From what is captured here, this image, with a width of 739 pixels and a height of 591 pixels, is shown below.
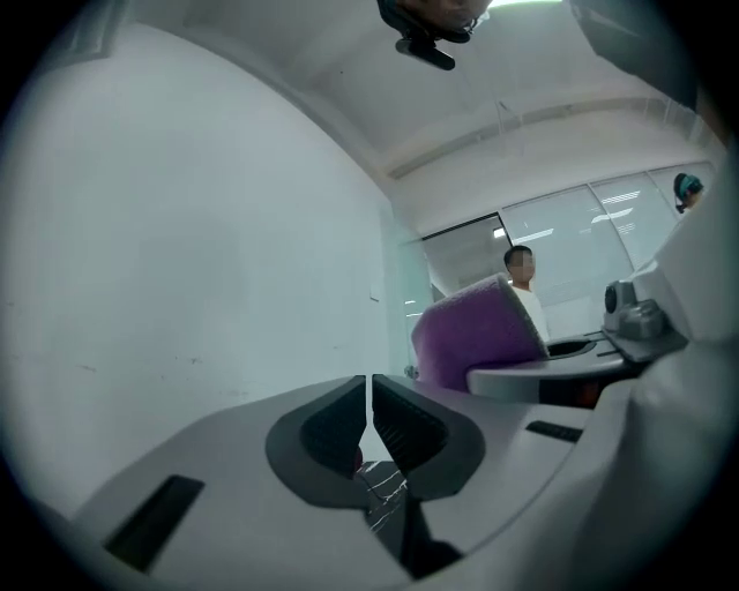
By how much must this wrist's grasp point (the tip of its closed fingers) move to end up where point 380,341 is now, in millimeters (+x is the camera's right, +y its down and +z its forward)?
(59, 211, 828)

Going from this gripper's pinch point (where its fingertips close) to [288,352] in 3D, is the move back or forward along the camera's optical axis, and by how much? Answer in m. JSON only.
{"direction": "forward", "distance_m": 0.403}

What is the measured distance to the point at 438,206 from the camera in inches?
74.86

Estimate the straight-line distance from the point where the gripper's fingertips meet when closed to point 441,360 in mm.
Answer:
50

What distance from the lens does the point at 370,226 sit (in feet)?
3.767

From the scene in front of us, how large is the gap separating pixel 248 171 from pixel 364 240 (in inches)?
27.73

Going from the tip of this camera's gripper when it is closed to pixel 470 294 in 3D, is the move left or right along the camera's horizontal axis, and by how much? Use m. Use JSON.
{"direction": "right", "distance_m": 0.059}

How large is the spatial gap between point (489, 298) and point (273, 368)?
1.829 feet

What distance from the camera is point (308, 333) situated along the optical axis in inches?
23.44

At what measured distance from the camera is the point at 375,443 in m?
0.677

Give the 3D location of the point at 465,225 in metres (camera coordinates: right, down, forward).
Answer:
(1.085, -0.754, 1.719)

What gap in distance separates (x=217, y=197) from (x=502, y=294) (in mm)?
688

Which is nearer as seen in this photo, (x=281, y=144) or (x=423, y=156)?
(x=281, y=144)

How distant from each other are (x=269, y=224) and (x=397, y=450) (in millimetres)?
679

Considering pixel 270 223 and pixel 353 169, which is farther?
pixel 353 169

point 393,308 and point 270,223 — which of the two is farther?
point 393,308

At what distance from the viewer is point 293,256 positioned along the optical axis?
2.001 ft

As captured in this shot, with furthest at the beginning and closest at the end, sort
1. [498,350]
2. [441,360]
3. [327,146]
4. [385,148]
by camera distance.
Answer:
[385,148] → [327,146] → [441,360] → [498,350]

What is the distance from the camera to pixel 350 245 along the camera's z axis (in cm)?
91.7

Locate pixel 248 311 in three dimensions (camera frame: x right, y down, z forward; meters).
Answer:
(-0.343, 0.051, 0.443)

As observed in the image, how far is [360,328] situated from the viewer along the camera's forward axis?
83.1cm

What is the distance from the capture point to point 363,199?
1166 mm

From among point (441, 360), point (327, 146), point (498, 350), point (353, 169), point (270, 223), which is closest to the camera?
point (498, 350)

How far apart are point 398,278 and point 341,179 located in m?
0.808

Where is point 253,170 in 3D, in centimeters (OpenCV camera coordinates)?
(-43.0, -46.3, 50.2)

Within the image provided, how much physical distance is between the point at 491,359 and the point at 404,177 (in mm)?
2770

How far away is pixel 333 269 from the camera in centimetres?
76.8
